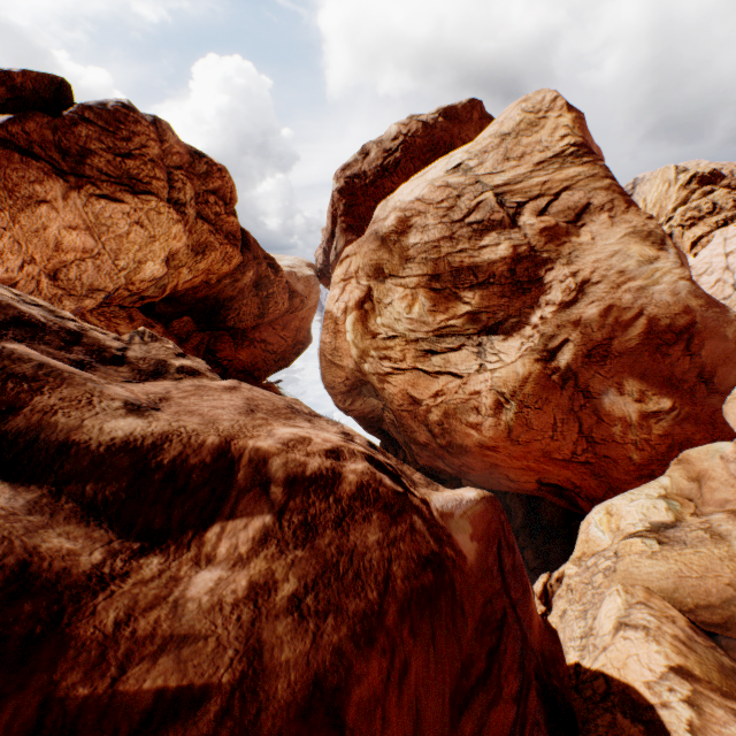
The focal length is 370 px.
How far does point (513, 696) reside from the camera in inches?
204

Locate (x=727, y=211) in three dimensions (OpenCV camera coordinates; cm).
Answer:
(5139, -2245, 5262)

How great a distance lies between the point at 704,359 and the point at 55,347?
81.6 feet

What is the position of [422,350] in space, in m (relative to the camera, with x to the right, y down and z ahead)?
(3.51, -1.15, 23.66)

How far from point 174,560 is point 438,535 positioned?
12.0 ft

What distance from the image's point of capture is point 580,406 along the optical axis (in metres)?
19.9

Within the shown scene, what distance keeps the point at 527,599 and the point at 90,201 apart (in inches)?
1174

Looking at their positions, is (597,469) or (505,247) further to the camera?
(505,247)

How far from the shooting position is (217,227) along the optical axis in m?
30.9

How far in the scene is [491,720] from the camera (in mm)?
4938

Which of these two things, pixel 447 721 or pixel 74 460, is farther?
pixel 447 721

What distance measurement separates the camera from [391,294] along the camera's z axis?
25469mm

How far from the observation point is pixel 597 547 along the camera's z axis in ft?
51.3

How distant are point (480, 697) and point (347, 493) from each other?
3234 millimetres

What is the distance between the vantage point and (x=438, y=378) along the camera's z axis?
22.9 m

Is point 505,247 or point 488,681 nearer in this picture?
point 488,681

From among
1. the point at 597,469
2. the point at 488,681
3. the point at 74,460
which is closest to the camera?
the point at 74,460

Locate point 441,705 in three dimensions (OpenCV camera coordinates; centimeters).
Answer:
(92, 424, 462)

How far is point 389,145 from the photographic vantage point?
151ft

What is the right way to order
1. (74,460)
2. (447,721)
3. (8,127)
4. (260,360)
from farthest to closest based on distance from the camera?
(260,360)
(8,127)
(447,721)
(74,460)

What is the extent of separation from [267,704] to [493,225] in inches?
986

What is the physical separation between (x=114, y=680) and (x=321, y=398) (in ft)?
225

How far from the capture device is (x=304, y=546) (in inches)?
180
